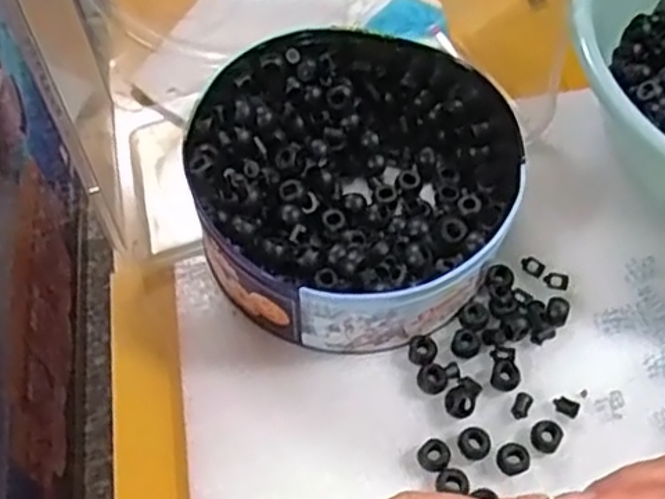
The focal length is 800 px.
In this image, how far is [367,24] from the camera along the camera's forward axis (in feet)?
1.957

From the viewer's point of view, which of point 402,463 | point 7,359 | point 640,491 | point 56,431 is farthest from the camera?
point 56,431

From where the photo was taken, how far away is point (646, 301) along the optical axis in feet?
1.522

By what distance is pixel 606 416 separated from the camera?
17.00 inches

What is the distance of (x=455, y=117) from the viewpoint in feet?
1.631

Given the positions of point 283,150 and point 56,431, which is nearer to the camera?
point 283,150

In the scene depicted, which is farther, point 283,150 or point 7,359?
point 7,359

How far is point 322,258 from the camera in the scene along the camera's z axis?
43.5cm

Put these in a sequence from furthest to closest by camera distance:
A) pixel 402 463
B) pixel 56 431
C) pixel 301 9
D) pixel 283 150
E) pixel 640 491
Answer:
1. pixel 56 431
2. pixel 301 9
3. pixel 283 150
4. pixel 402 463
5. pixel 640 491

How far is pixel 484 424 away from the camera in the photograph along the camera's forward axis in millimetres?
430

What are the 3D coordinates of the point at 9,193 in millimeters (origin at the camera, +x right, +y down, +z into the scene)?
(-312, -54, 782)

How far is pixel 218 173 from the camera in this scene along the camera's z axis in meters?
0.446

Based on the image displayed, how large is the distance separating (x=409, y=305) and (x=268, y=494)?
0.125 metres

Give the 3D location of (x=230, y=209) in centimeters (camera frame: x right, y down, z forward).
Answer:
(-5.6, -2.2, 44.1)

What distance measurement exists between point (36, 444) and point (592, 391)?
1.800 ft

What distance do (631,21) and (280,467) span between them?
385mm

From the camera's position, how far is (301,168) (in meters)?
0.462

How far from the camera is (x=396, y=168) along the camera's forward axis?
1.675ft

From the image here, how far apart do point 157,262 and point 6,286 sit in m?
0.317

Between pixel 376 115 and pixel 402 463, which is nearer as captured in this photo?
pixel 402 463

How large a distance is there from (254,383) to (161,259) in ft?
0.333

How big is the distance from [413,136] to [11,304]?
441 millimetres

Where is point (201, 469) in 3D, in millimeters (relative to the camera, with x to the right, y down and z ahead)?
(-70, 117, 427)
